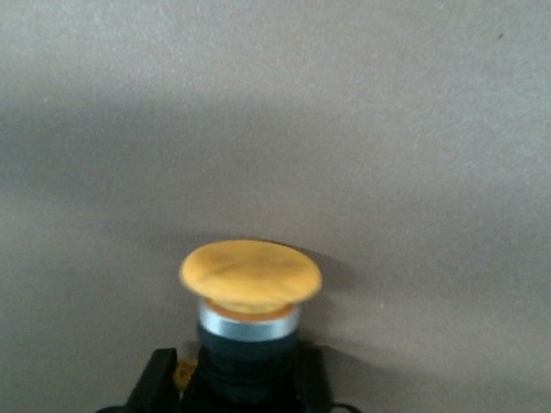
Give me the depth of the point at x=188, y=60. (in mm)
I'd estimate 147 millimetres.
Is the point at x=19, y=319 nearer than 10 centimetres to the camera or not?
no
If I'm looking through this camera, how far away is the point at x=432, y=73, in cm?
I'd say 13.6 centimetres.
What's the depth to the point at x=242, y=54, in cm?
The point at x=242, y=54 sits about 14.4 centimetres away.
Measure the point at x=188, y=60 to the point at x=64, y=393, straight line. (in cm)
Just about 12.5 centimetres.
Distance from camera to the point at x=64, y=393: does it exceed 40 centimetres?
no
